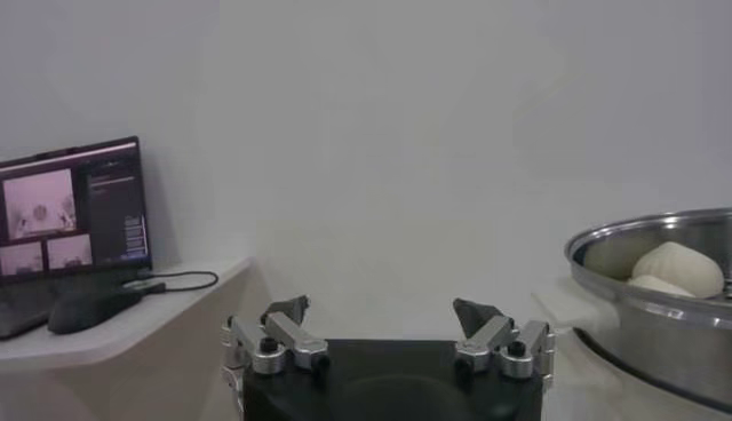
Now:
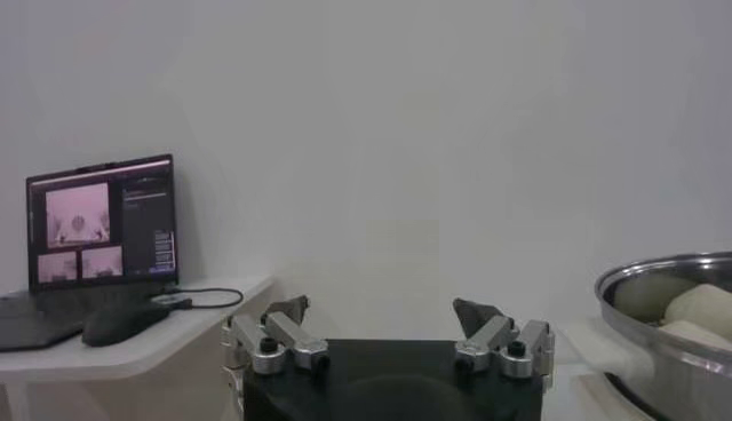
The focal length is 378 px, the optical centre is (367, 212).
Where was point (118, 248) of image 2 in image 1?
[86, 237]
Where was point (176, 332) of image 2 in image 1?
[149, 315]
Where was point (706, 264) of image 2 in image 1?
[670, 224]
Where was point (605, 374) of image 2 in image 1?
[574, 330]
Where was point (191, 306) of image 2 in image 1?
[164, 289]
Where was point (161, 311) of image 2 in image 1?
[133, 297]
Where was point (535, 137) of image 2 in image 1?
[508, 107]
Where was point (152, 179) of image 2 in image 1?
[118, 162]
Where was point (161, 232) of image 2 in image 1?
[131, 218]
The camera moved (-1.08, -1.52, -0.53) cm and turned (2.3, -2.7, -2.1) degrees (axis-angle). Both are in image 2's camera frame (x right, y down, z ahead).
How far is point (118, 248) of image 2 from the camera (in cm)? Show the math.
Same point in image 1: (86, 237)
Lens distortion: small
Corrected for the turn = (86, 237) rotated by (-2.3, 2.7, 2.1) degrees = (111, 242)
Disparity in x = 111 - 118 = -7 px, too small to triangulate
Depth by eye ≈ 73.0 cm
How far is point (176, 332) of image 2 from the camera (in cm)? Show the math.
Same point in image 1: (149, 315)
Lens distortion: small
Corrected for the turn = (149, 315) rotated by (-2.3, 2.7, 2.1) degrees = (166, 321)
Disparity in y = 321 - 332 = -11 px
Pixels from centre = 321 - 212 = 109 px
Depth = (focal length * move down - pixels from centre * move ahead) / disparity = (378 * (-1.52) - 109 * (-0.53)) / (-11) = (-574.56 - (-57.77)) / (-11) = -516.79 / (-11) = 47.0 cm
